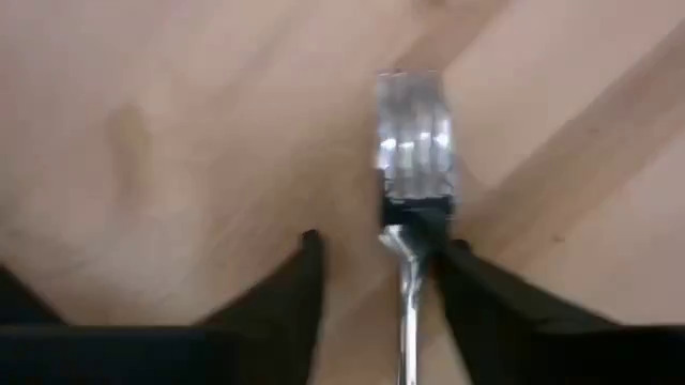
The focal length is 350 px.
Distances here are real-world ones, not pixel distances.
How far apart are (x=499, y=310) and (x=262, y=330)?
46 mm

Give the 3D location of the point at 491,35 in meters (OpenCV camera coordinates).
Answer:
(0.040, -0.044, 0.094)

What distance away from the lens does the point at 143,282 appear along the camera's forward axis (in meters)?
0.106

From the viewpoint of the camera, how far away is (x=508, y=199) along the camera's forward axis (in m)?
0.098

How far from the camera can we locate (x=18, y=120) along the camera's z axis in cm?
9.7

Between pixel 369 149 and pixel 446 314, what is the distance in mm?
51

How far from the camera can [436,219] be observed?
93 millimetres

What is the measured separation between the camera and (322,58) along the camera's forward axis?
0.310 feet

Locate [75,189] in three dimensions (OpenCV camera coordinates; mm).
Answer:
(-79, -2, 101)

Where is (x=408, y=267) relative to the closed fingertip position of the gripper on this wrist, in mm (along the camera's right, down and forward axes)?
(8, 1, -12)

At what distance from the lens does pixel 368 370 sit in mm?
106

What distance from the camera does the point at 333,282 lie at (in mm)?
101

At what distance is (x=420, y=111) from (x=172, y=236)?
0.262ft

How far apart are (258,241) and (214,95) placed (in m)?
0.043

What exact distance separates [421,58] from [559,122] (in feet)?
0.142

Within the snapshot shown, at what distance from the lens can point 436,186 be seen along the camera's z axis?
92 millimetres

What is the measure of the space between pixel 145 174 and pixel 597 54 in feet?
0.433

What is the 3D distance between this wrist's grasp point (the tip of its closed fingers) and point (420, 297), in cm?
1.8

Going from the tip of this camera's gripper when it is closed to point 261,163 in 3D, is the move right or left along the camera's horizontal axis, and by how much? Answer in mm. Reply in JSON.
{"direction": "left", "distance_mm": 34}

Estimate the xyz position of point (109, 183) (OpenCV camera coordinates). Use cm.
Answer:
(-6.9, -0.4, 10.0)

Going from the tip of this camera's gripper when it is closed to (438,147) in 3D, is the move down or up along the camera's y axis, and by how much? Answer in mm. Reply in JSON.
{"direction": "up", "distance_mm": 32}

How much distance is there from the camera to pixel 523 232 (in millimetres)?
102
